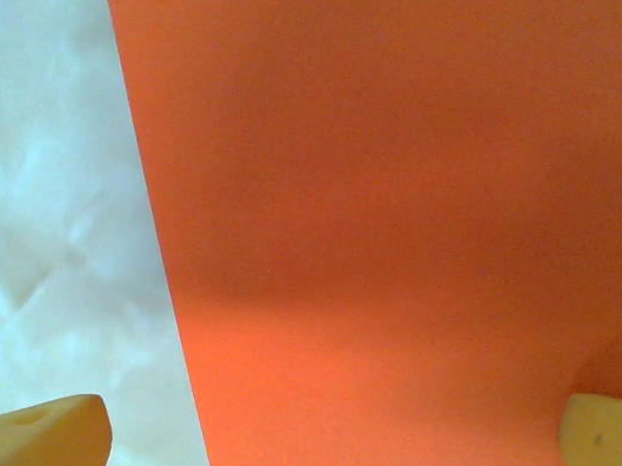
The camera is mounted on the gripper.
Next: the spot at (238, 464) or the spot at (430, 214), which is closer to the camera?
the spot at (430, 214)
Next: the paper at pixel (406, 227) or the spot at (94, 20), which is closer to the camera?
the paper at pixel (406, 227)
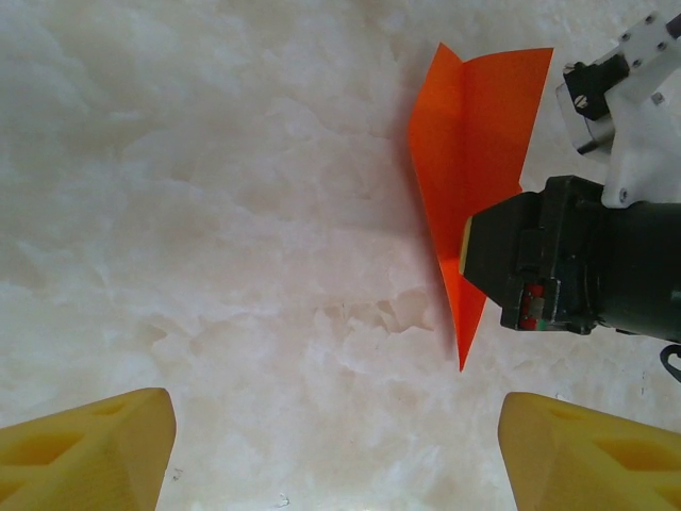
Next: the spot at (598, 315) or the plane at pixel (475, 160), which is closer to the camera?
the spot at (598, 315)
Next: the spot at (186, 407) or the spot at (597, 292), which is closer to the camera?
the spot at (597, 292)
